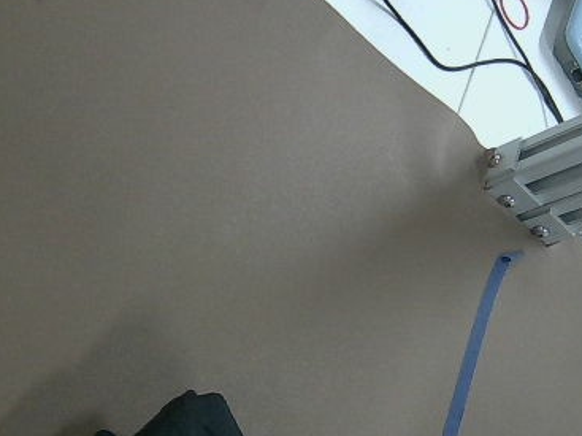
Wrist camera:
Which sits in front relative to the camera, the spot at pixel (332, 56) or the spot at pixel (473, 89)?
the spot at pixel (332, 56)
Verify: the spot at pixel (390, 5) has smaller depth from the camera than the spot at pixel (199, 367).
no
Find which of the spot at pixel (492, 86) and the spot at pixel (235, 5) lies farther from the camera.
the spot at pixel (492, 86)
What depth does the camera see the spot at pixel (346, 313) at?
36.1 cm
